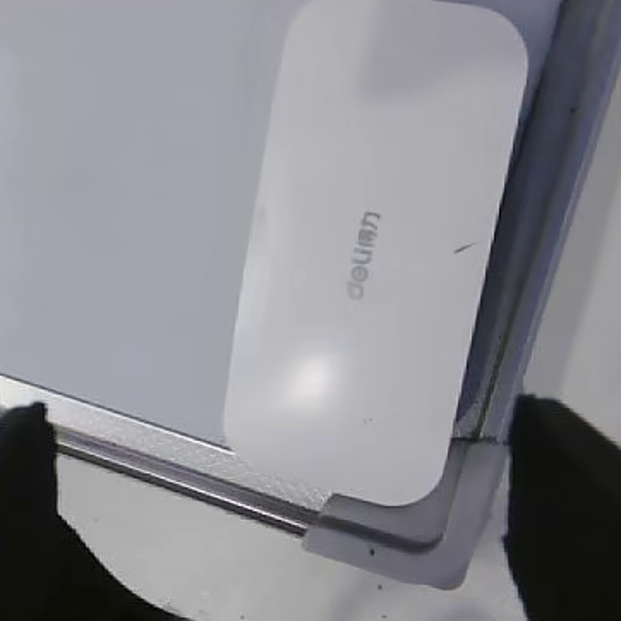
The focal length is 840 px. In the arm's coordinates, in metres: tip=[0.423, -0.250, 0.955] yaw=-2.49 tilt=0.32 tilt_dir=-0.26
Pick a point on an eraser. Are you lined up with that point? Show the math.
Eraser: pixel (376, 249)
Spot straight below the gripper: (350, 305)
Offset right in the picture ≈ 0.007 m
Offset up in the picture ≈ 0.015 m
Picture right, in the arm's axes = (cos(yaw), sin(yaw)) = (cos(-2.49), sin(-2.49)) = (-0.795, -0.606)
Picture up, in the arm's axes = (-sin(yaw), cos(yaw)) = (0.606, -0.795)
Move = offset right · picture right + offset up · picture up = 0.007 · (-0.795, -0.606) + 0.015 · (0.606, -0.795) = (0.004, -0.016) m
Goal = tip + move = (0.423, -0.250) + (0.004, -0.016) = (0.427, -0.266) m
Distance to move = √(0.004² + (-0.016)²) = 0.016 m
Lined up (within 0.02 m)? 0.016 < 0.02, so yes
